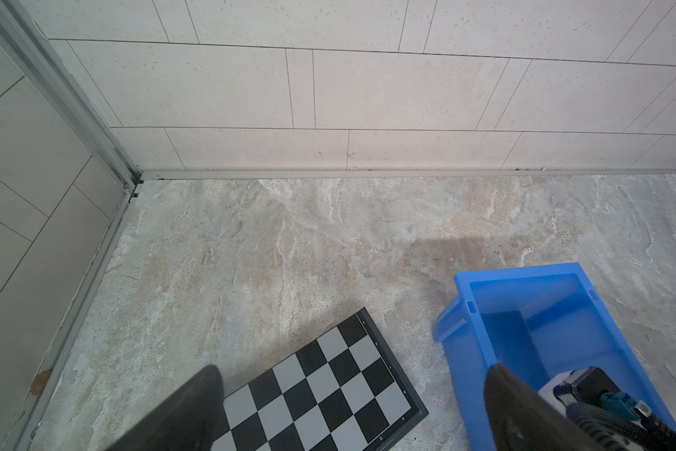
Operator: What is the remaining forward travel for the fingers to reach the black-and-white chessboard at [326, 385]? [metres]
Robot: 0.116
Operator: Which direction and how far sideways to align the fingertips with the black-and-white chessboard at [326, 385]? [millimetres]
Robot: left by 33
